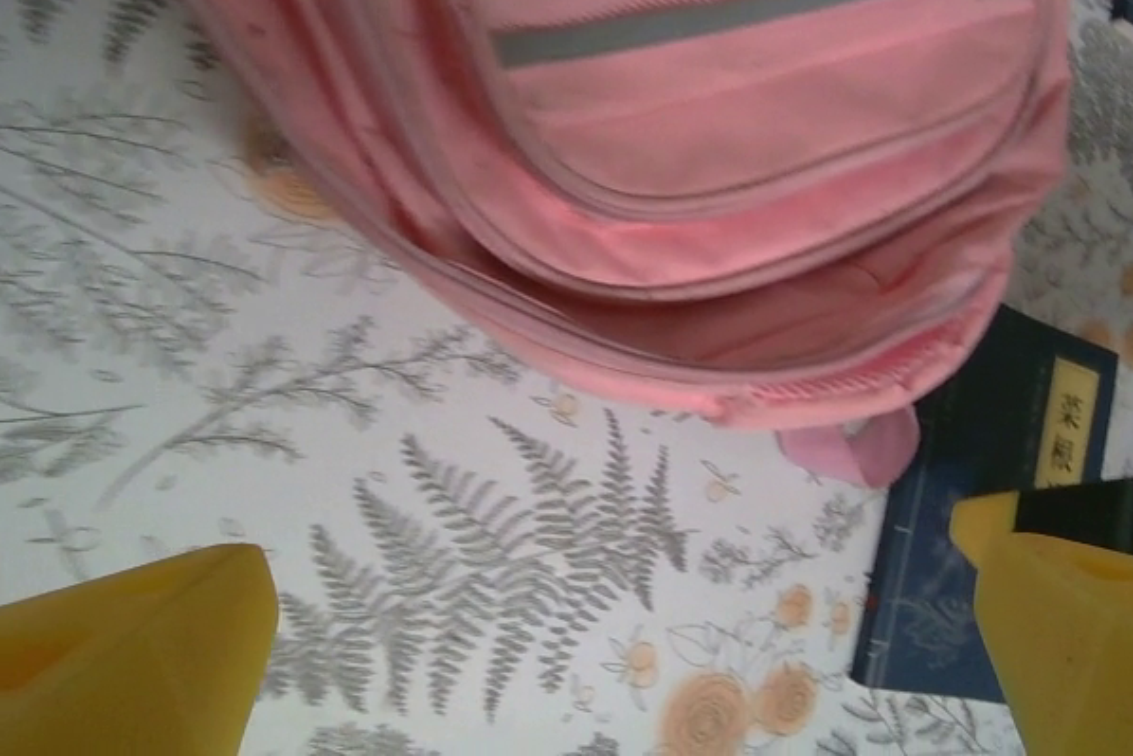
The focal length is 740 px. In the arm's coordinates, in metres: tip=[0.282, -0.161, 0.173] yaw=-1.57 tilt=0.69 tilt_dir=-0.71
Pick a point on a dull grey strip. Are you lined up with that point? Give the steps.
Dull grey strip: at (556, 44)
Going straight down, the gripper lands at: (387, 438)
Offset right in the picture ≈ 0.034 m
Offset up in the picture ≈ 0.110 m
Picture right, in the arm's axes = (cos(yaw), sin(yaw)) = (cos(-1.57), sin(-1.57)) = (0.001, -1.000)
Picture up, in the arm's axes = (-sin(yaw), cos(yaw)) = (1.000, 0.001)
Move = offset right · picture right + offset up · picture up = 0.034 · (0.001, -1.000) + 0.110 · (1.000, 0.001) = (0.110, -0.034) m
Target = tip + move = (0.282, -0.161) + (0.110, -0.034) = (0.392, -0.195) m
Length of the move = √(0.110² + (-0.034)²) = 0.115 m
Lined up (within 0.02 m)? 0.115 ≥ 0.02, so no
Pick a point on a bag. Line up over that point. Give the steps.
Bag: at (703, 116)
Going straight down, the gripper lands at: (387, 438)
Offset right in the picture ≈ 0.082 m
Offset up in the picture ≈ 0.096 m
Picture right, in the arm's axes = (cos(yaw), sin(yaw)) = (cos(-1.57), sin(-1.57)) = (0.001, -1.000)
Picture up, in the arm's axes = (-sin(yaw), cos(yaw)) = (1.000, 0.001)
Move = offset right · picture right + offset up · picture up = 0.082 · (0.001, -1.000) + 0.096 · (1.000, 0.001) = (0.096, -0.082) m
Target = tip + move = (0.282, -0.161) + (0.096, -0.082) = (0.378, -0.243) m
Length of the move = √(0.096² + (-0.082)²) = 0.126 m
Already lined up (within 0.02 m)? 0.126 ≥ 0.02, so no
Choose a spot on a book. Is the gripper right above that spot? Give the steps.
Book: at (1018, 423)
Going straight down, the gripper lands at: (387, 438)
Offset right in the picture ≈ 0.296 m
Offset up in the picture ≈ -0.015 m, after correcting for the viewing angle (in raw pixels, the point is above the landing spot)
Picture right, in the arm's axes = (cos(yaw), sin(yaw)) = (cos(-1.57), sin(-1.57)) = (0.001, -1.000)
Picture up, in the arm's axes = (-sin(yaw), cos(yaw)) = (1.000, 0.001)
Move = offset right · picture right + offset up · picture up = 0.296 · (0.001, -1.000) + (-0.015) · (1.000, 0.001) = (-0.015, -0.296) m
Target = tip + move = (0.282, -0.161) + (-0.015, -0.296) = (0.267, -0.457) m
Length of the move = √((-0.015)² + (-0.296)²) = 0.296 m
Lined up (within 0.02 m)? 0.296 ≥ 0.02, so no
